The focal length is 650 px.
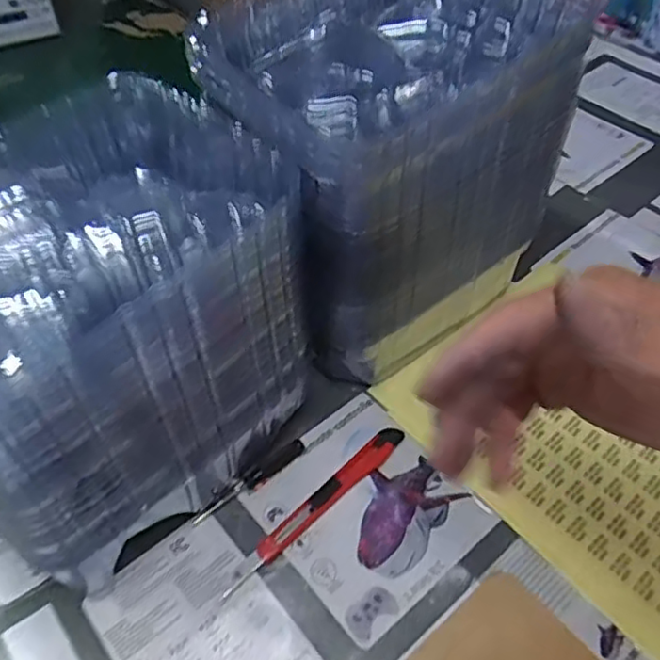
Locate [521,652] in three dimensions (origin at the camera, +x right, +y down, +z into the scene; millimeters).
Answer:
(103, 174, 359)

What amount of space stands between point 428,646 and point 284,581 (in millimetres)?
89

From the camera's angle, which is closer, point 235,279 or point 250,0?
point 235,279

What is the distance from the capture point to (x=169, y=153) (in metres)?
0.401

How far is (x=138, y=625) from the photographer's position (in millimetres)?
377

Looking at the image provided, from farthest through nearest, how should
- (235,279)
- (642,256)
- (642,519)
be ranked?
(642,256), (642,519), (235,279)

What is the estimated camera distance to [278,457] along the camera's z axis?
442 millimetres

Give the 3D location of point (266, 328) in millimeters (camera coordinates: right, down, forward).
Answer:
(-35, -1, 353)

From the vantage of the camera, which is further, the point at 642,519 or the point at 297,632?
the point at 642,519

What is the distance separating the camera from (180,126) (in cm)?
37.9

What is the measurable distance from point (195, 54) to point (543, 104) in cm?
20.5

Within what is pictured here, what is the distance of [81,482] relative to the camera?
302 mm

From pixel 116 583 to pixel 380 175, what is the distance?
28.7 cm

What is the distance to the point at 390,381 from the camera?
1.570ft

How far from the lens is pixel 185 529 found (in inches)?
16.29

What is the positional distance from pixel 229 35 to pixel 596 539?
1.258ft

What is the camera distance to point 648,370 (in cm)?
22.5

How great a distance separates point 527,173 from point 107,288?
27.6cm

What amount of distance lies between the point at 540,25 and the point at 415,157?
6.78 inches

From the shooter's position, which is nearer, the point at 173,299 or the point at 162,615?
the point at 173,299

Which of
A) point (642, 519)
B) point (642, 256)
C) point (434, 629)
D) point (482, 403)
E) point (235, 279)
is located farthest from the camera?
point (642, 256)

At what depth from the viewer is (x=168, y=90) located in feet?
1.211

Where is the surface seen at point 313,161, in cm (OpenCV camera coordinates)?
(-0.9, -8.4, 31.9)
